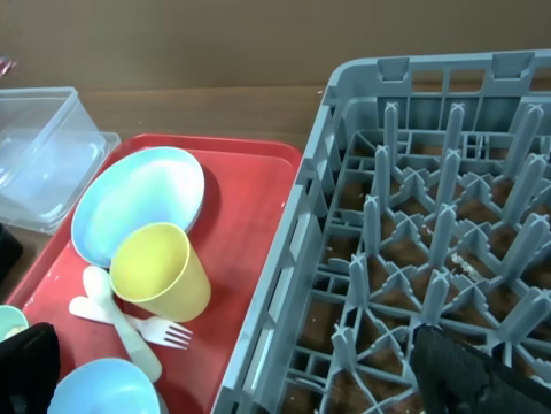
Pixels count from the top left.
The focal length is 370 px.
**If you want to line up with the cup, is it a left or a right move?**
left

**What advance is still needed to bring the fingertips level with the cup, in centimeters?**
22.3

